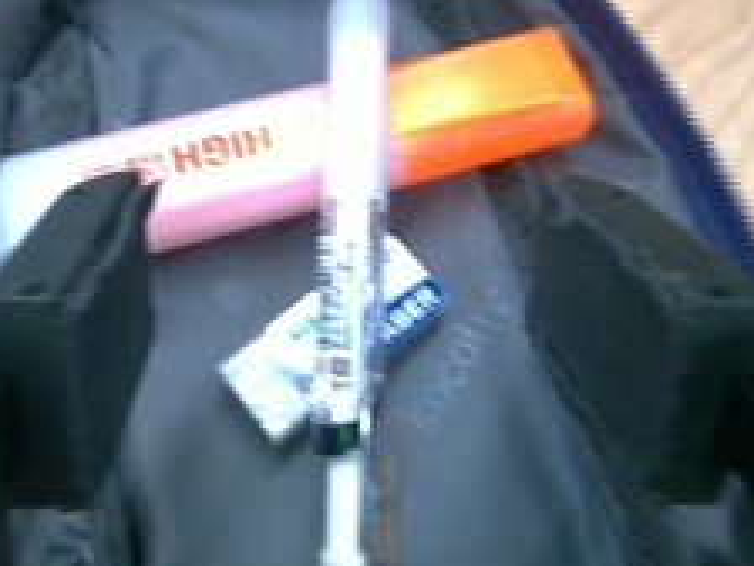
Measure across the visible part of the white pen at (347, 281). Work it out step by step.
Actual size ≈ 1.1 cm
Edges: (323, 280), (383, 283)
Size in the image = √((383 - 323)² + (283 - 280)²) = 60 px
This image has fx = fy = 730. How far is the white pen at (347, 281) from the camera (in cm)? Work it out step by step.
Distance = focal length · actual size / size in the image = 730 · 1.1 / 60 = 13.4 cm
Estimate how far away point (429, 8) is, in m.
0.170
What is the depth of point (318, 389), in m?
0.127
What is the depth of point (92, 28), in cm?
17.5
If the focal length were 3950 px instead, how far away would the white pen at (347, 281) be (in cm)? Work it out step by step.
Distance = focal length · actual size / size in the image = 3950 · 1.1 / 60 = 72.4 cm
